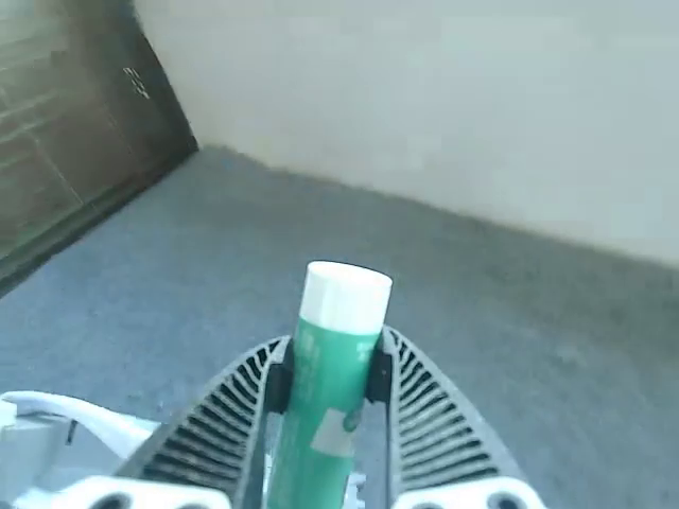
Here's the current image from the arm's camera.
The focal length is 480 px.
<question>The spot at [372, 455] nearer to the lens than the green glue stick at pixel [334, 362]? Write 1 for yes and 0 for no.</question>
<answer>0</answer>
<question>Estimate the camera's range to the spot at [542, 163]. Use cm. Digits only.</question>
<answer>43.3</answer>
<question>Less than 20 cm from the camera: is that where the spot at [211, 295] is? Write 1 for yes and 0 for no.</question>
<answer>0</answer>
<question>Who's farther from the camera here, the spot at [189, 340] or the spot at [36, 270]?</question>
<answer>spot at [36, 270]</answer>
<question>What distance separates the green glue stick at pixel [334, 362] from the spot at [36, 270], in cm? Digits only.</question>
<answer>60.1</answer>
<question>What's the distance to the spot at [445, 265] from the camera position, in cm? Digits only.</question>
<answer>46.1</answer>
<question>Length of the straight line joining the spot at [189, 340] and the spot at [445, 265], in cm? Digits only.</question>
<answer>25.5</answer>
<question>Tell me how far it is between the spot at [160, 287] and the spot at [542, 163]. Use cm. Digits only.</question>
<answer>40.3</answer>
